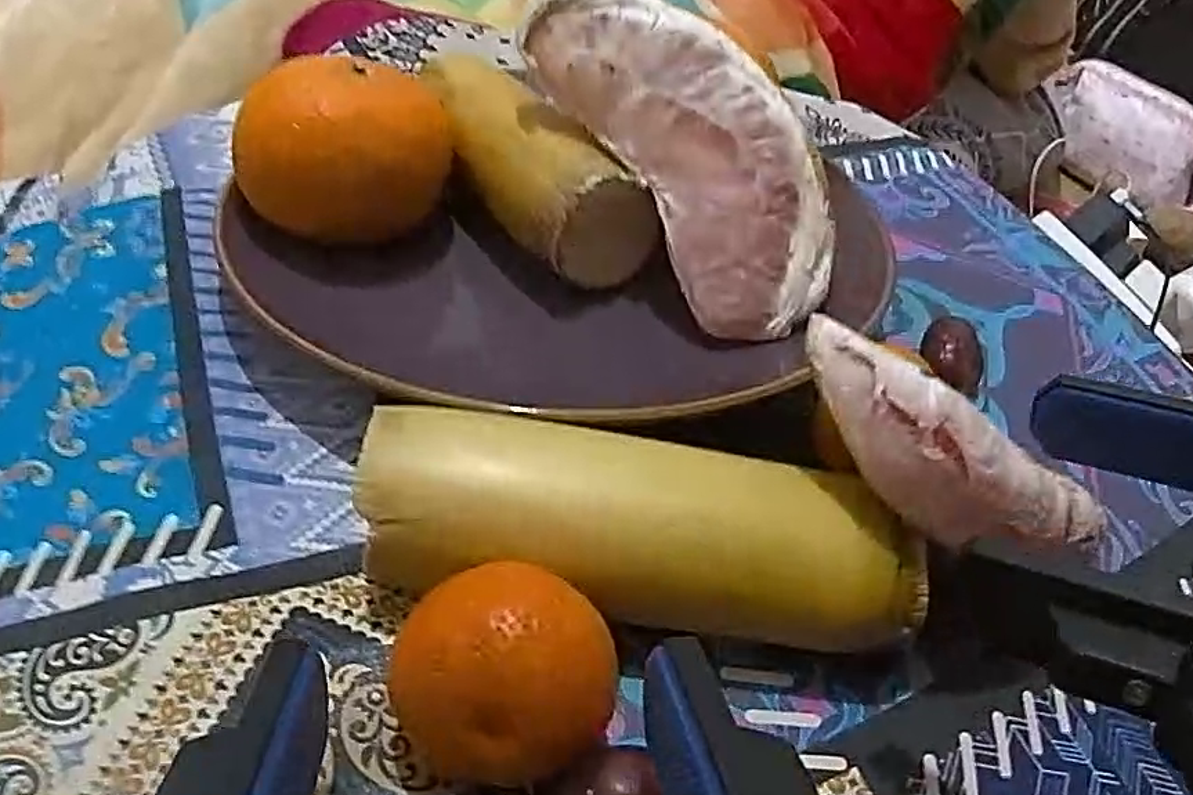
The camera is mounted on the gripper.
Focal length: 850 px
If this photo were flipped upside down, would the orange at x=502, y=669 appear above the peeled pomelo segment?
yes
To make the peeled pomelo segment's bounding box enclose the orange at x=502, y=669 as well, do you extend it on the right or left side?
left
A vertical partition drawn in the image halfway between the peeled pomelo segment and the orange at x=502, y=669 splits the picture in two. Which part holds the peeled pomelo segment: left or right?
right
